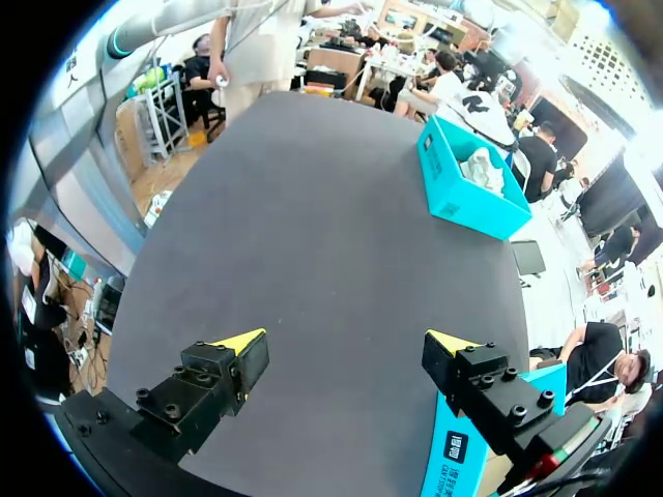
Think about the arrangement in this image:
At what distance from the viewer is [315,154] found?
0.543m

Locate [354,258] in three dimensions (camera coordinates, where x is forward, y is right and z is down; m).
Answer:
(0.416, 0.015, 0.007)

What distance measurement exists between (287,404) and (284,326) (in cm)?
12.8

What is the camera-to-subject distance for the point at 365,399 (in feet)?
0.972

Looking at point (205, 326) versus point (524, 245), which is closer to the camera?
point (205, 326)

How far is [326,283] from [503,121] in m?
0.556

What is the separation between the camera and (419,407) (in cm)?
30.1

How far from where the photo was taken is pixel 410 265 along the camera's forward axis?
0.437 metres

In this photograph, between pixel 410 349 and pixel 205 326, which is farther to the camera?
pixel 410 349

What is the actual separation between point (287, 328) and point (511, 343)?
0.523 meters

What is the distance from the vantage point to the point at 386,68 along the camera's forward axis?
1.803 meters

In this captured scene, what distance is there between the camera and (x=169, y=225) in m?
0.353

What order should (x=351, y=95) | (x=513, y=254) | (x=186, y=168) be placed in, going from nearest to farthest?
(x=513, y=254) < (x=186, y=168) < (x=351, y=95)

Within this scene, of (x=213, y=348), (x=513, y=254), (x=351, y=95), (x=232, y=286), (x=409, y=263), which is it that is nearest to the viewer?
(x=213, y=348)

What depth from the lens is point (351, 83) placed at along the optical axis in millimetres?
2008

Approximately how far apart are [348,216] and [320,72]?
91.42 inches

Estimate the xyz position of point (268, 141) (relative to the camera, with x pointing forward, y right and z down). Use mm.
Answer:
(537, -223, -326)

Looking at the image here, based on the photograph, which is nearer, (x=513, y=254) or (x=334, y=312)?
(x=334, y=312)

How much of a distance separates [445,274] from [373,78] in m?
2.806

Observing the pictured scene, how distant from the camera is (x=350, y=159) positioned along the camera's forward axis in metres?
0.562

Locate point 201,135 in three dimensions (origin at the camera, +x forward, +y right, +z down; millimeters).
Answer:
(1493, -1373, -1133)

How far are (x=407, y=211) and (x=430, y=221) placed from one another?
65 mm

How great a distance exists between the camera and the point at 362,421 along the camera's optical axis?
0.903ft
